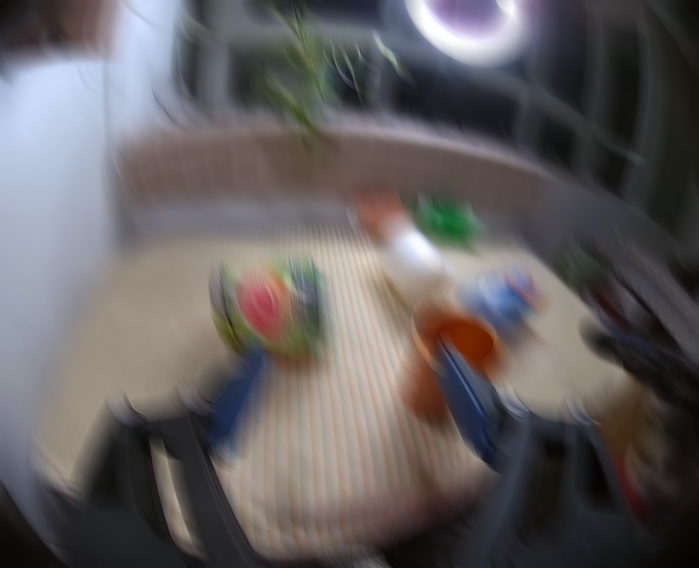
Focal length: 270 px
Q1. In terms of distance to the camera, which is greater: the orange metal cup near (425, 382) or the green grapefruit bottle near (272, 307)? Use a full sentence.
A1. For the orange metal cup near (425, 382) versus the green grapefruit bottle near (272, 307), the deeper object is the green grapefruit bottle.

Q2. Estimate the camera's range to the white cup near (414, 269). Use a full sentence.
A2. The picture puts the white cup near (414, 269) at a depth of 304 mm.

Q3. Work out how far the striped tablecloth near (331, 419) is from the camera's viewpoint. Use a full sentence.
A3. Relative to the camera, the striped tablecloth near (331, 419) sits at a depth of 207 mm.

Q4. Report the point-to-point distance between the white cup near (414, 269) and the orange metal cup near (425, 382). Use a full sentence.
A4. As the crow flies, the white cup near (414, 269) to the orange metal cup near (425, 382) is 148 mm.

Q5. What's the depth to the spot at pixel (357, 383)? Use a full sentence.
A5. The distance between the camera and the spot at pixel (357, 383) comes out to 240 mm.

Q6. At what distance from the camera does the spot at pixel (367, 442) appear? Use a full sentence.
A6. The picture puts the spot at pixel (367, 442) at a depth of 192 mm.

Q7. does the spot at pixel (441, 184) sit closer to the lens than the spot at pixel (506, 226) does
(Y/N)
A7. Y

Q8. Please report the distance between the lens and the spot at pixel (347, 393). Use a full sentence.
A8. The z-distance from the camera to the spot at pixel (347, 393) is 230 mm.

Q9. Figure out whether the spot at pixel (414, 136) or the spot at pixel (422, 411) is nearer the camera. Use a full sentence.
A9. Between the spot at pixel (422, 411) and the spot at pixel (414, 136), the one more in the foreground is the spot at pixel (422, 411).

